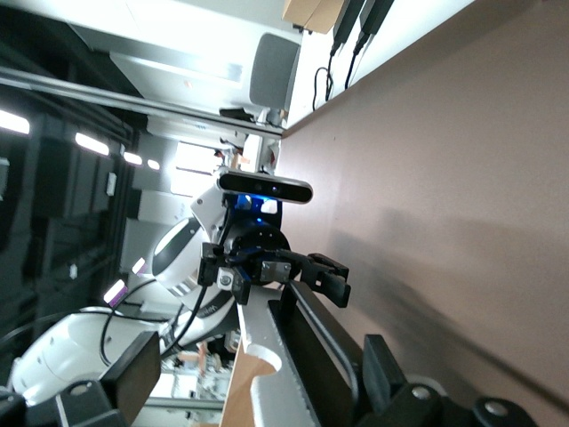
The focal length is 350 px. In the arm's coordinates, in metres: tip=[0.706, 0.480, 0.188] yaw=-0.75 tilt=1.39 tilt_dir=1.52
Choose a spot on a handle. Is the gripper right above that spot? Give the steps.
Handle: pixel (331, 326)
Where the gripper would land: (330, 346)
Offset right in the picture ≈ -0.005 m
Offset up in the picture ≈ 0.013 m
Picture right, in the arm's axes = (cos(yaw), sin(yaw)) = (cos(-0.75), sin(-0.75)) = (0.732, -0.682)
Picture up, in the arm's axes = (-sin(yaw), cos(yaw)) = (0.682, 0.732)
Move = offset right * picture right + offset up * picture up = -0.005 * (0.732, -0.682) + 0.013 * (0.682, 0.732) = (0.005, 0.013) m
New position = tip + move = (0.706, 0.480) + (0.005, 0.013) = (0.711, 0.493) m
Distance to move = sqrt(0.005^2 + 0.013^2) = 0.014 m
Lined up (within 0.02 m)? 0.014 < 0.02, so yes
